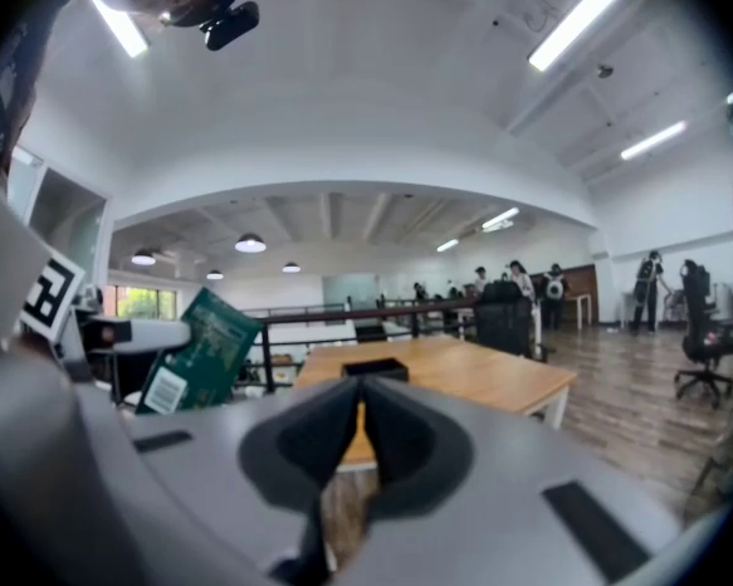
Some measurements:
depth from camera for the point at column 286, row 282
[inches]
244.5in

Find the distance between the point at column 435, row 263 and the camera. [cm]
675.2cm

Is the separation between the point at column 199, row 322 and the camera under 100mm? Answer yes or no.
no

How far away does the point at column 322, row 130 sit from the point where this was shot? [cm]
154.5cm

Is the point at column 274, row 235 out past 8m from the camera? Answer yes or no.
no

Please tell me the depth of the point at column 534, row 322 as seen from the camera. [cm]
241.5cm

